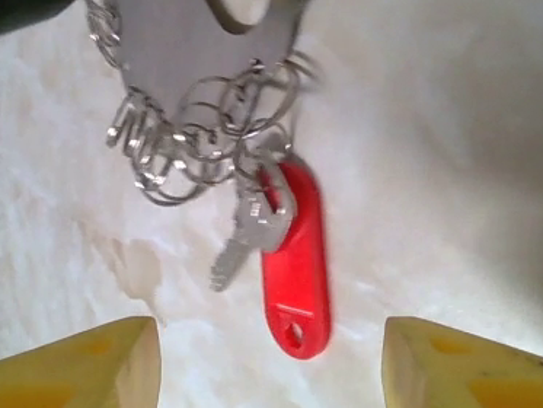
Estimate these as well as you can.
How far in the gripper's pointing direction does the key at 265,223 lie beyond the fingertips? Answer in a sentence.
Along the tool axis, the key at 265,223 sits beyond the tool tip by 5.5 cm.

